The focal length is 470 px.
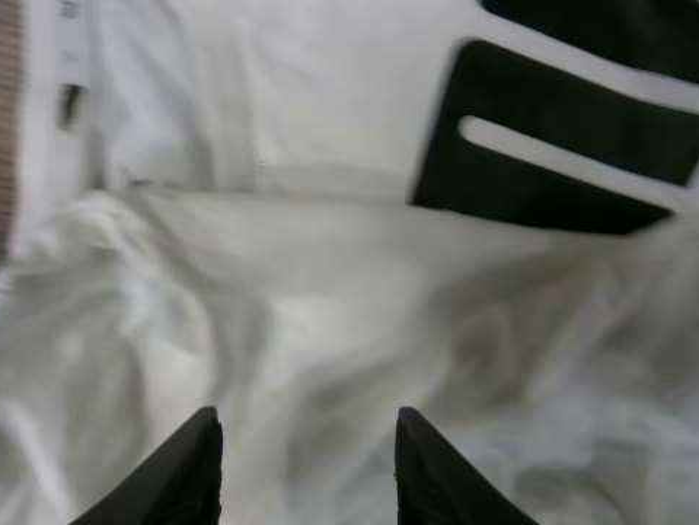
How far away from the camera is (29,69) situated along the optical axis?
127 mm

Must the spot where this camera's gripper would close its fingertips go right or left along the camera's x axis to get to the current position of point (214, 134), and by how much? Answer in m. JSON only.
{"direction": "left", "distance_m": 0.031}

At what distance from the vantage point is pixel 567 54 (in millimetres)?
149

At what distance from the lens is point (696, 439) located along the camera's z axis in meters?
0.171

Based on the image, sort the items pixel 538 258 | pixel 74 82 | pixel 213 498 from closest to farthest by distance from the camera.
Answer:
pixel 213 498, pixel 74 82, pixel 538 258

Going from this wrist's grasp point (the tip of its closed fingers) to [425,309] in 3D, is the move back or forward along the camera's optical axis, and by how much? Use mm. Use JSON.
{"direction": "forward", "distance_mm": 40}

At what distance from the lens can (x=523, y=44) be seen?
5.78 inches

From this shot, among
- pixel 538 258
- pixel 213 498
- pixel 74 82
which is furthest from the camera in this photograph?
pixel 538 258

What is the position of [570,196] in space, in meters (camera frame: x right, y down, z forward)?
(0.070, -0.021, 0.157)

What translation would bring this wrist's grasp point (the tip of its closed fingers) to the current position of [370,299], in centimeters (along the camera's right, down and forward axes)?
(1.4, -2.4, 3.5)

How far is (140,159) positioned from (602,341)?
0.153 metres

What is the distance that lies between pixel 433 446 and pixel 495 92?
11.3cm

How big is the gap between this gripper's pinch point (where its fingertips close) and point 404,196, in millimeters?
81

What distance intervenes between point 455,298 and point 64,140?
0.399 feet

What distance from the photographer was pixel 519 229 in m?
0.153

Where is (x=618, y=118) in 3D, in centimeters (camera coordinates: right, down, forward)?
(8.4, -4.5, 15.5)

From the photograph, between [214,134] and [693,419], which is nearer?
[214,134]

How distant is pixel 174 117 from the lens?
0.135 m

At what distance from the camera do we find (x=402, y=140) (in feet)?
0.480

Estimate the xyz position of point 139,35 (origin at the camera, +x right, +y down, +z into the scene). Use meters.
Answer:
(-0.060, -0.065, 0.130)

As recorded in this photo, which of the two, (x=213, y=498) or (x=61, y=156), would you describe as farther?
(x=61, y=156)

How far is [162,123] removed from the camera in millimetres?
134

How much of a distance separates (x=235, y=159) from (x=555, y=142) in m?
0.100

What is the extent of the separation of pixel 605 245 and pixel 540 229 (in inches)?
0.84

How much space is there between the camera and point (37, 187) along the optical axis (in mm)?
131

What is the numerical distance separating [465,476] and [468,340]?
7.4 centimetres

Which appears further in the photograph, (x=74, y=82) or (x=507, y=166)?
(x=507, y=166)
